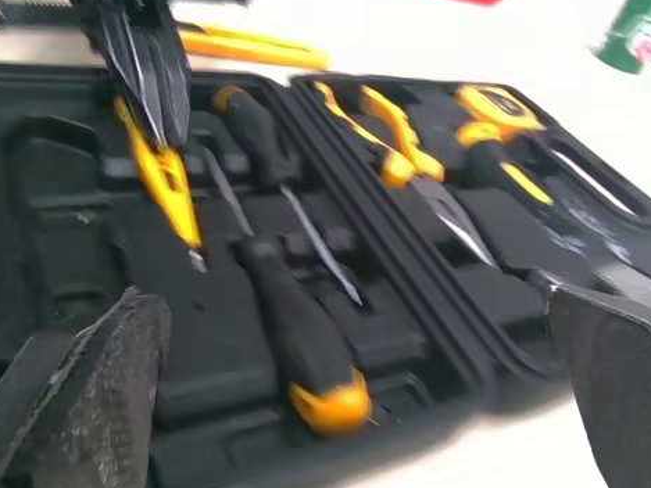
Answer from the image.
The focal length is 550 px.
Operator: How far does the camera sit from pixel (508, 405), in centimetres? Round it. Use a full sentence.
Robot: Looking through the camera, pixel (508, 405) is about 20 centimetres away.
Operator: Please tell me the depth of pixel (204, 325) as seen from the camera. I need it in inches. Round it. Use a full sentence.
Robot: Along the camera's viewing axis, pixel (204, 325) is 7 inches out.
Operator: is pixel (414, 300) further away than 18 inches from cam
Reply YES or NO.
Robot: NO
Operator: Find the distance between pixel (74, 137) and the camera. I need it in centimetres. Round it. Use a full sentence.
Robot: Pixel (74, 137) lies at roughly 25 centimetres from the camera.
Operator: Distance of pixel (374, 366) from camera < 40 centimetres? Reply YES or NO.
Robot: YES
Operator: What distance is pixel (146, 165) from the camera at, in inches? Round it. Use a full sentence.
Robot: The distance from the camera to pixel (146, 165) is 9 inches.
